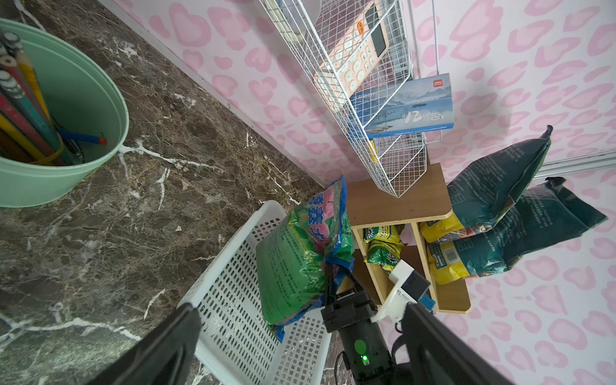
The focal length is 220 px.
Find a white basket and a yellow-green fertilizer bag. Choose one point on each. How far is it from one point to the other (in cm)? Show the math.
White basket: pixel (240, 350), depth ≈ 42.2 cm
Yellow-green fertilizer bag: pixel (311, 238), depth ≈ 33.2 cm
Offset in the image plane ≈ 26.1 cm
Depth offset = 42.2 − 33.2 = 9.0 cm
Total distance = √(offset in the image plane² + depth offset²) = √(26.1² + 9.0²) = 27.6 cm
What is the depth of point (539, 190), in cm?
49.7
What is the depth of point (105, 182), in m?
0.301
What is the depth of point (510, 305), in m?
0.694
